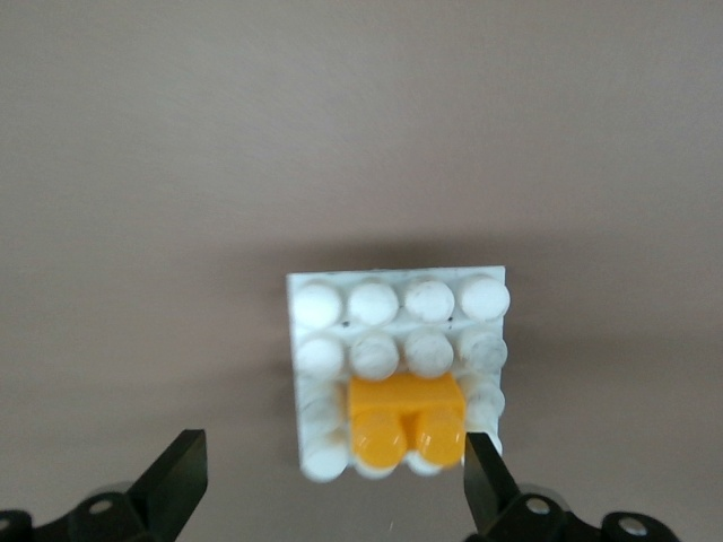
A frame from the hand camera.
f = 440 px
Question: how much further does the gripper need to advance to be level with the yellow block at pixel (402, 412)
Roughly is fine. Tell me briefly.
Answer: It's 40 mm.

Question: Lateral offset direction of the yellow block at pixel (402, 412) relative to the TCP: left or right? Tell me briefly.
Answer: Confirmed: right.

